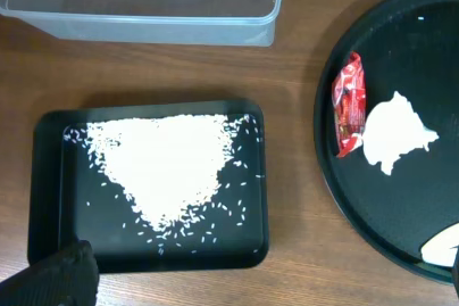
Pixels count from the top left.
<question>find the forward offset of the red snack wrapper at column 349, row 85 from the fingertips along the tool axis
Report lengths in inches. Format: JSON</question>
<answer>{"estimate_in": 13.0}</answer>
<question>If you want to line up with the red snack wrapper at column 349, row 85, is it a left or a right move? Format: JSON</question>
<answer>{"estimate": "right"}</answer>
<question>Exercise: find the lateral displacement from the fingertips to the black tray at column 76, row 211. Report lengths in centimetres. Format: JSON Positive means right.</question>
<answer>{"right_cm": -24.4}</answer>
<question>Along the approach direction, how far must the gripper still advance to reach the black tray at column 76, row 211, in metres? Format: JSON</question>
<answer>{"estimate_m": 0.282}</answer>
